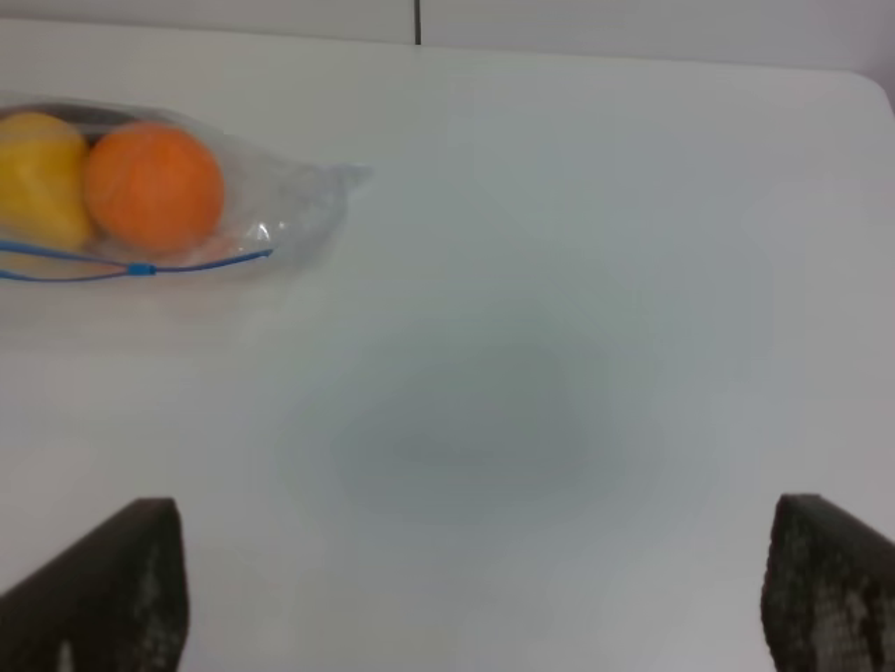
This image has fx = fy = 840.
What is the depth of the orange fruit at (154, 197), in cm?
49.1
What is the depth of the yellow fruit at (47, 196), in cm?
50.4
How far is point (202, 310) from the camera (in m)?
0.517
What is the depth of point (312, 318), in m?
0.511
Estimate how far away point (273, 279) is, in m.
0.533
